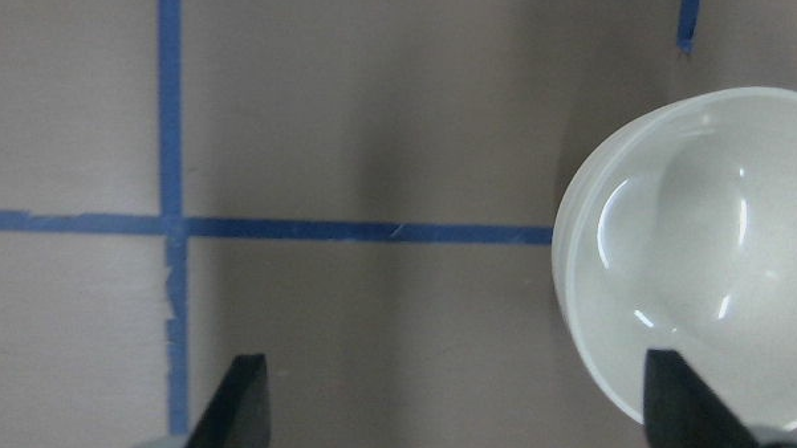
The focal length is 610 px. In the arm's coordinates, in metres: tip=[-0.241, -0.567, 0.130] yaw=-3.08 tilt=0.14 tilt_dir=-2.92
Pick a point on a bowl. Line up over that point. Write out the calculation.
Bowl: at (690, 223)
Going straight down, the gripper lands at: (392, 238)
Error right in the picture ≈ 0.154 m
Error up in the picture ≈ 0.001 m
Picture right, in the arm's axes = (cos(yaw), sin(yaw)) = (cos(-3.08), sin(-3.08)) = (-0.998, -0.062)
Picture up, in the arm's axes = (-sin(yaw), cos(yaw)) = (0.062, -0.998)
Move = error right × picture right + error up × picture up = 0.154 × (-0.998, -0.062) + 0.001 × (0.062, -0.998) = (-0.154, -0.011) m
New position = tip + move = (-0.241, -0.567) + (-0.154, -0.011) = (-0.395, -0.578) m
Length of the move = √((-0.154)² + (-0.011)²) = 0.154 m
Lined up already (within 0.02 m)? 0.154 ≥ 0.02, so no
